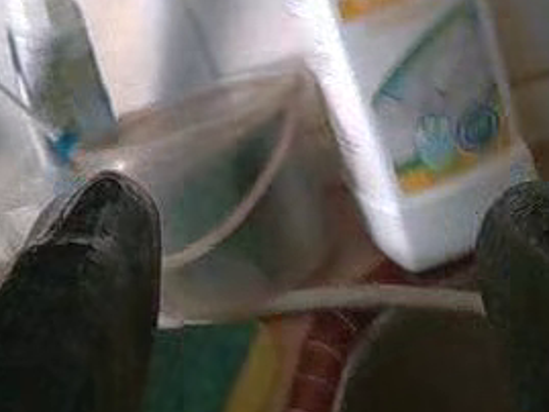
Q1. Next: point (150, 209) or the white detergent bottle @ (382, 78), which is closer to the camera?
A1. Point (150, 209)

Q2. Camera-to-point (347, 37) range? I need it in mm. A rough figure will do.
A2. 314mm

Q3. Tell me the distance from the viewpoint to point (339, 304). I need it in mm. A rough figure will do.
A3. 364mm

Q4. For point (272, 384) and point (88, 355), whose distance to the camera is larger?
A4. Point (272, 384)

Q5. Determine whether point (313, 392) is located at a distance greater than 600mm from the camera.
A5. No

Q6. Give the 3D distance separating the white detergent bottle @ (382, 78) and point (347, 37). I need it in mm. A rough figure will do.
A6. 22mm

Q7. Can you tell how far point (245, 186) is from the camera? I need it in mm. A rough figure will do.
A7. 357mm

